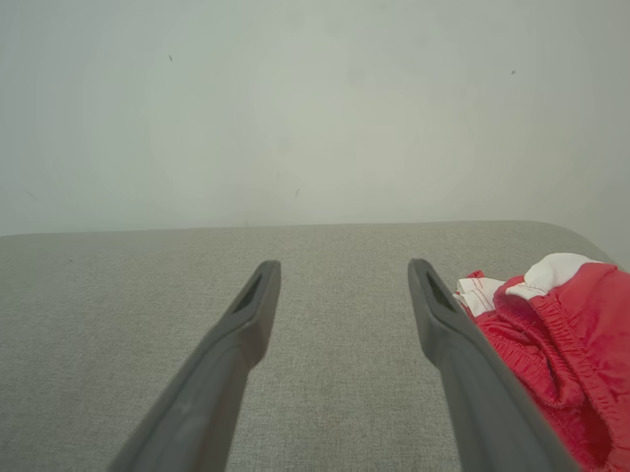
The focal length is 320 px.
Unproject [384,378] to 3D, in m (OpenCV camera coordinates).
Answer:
(0.046, 0.095, 0.210)

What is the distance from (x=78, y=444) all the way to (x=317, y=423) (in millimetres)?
139

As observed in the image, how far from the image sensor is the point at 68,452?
0.194 metres

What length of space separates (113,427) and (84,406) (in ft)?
0.091

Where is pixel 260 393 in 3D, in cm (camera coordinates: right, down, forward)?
(-3.4, 10.0, 21.0)

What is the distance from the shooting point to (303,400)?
0.203 meters

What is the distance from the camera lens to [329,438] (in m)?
0.185

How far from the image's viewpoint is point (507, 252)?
319 millimetres

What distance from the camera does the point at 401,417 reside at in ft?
0.619

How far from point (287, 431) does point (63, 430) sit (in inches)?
5.30

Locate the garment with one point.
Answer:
[625,353]

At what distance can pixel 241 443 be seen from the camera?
18.9 cm

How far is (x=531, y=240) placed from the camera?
33.9cm

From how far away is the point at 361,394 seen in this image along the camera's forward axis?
20.3 centimetres

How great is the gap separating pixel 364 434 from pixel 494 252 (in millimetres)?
234
